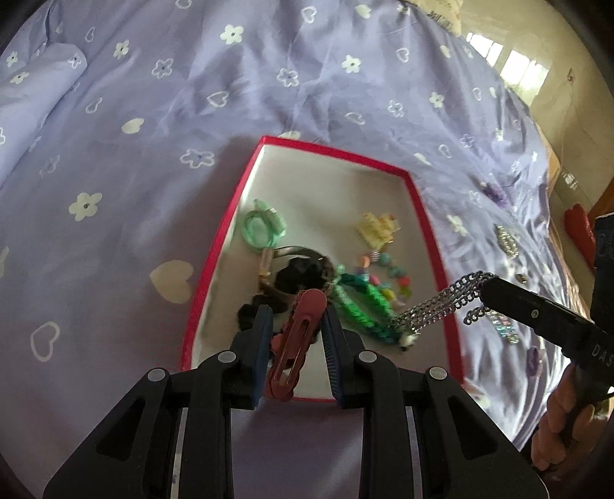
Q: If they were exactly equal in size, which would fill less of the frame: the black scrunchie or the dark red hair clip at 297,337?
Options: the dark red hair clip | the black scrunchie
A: the black scrunchie
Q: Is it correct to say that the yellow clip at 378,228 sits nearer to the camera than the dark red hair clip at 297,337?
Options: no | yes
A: no
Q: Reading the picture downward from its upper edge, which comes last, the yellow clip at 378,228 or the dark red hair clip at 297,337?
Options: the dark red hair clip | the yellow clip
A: the dark red hair clip
